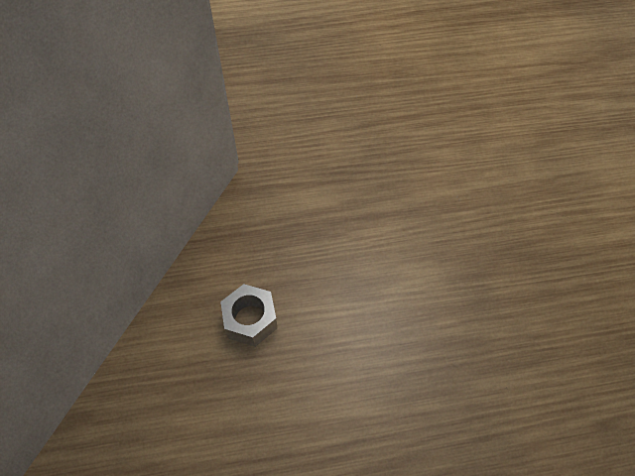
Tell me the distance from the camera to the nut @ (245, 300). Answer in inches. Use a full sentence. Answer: Measured from the camera, the nut @ (245, 300) is 12.8 inches away.
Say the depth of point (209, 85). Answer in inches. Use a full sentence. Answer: The range from the camera to point (209, 85) is 12.2 inches.
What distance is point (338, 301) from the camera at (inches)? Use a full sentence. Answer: Measured from the camera, point (338, 301) is 13.2 inches away.
